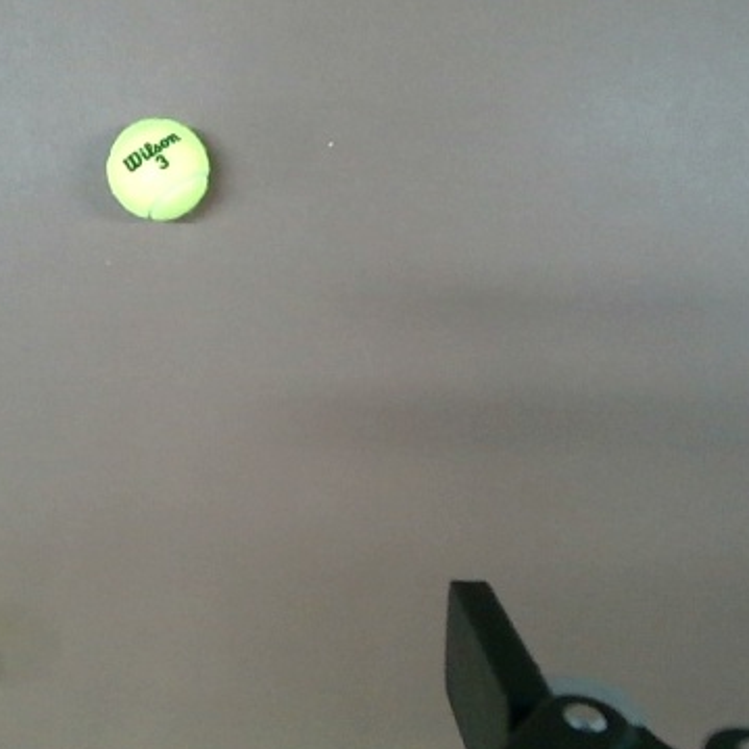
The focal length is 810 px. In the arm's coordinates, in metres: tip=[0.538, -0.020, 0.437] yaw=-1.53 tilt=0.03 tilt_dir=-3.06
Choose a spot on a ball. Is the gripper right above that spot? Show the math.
Ball: pixel (159, 155)
Spot straight below the gripper: (247, 334)
Error right in the picture ≈ -0.053 m
Error up in the picture ≈ 0.128 m
Picture right, in the arm's axes = (cos(yaw), sin(yaw)) = (cos(-1.53), sin(-1.53)) = (0.041, -0.999)
Picture up, in the arm's axes = (-sin(yaw), cos(yaw)) = (0.999, 0.041)
Move = error right × picture right + error up × picture up = -0.053 × (0.041, -0.999) + 0.128 × (0.999, 0.041) = (0.126, 0.058) m
Goal = tip + move = (0.538, -0.020) + (0.126, 0.058) = (0.664, 0.038) m
Length of the move = √(0.126² + 0.058²) = 0.139 m
Lined up (within 0.02 m)? 0.139 ≥ 0.02, so no
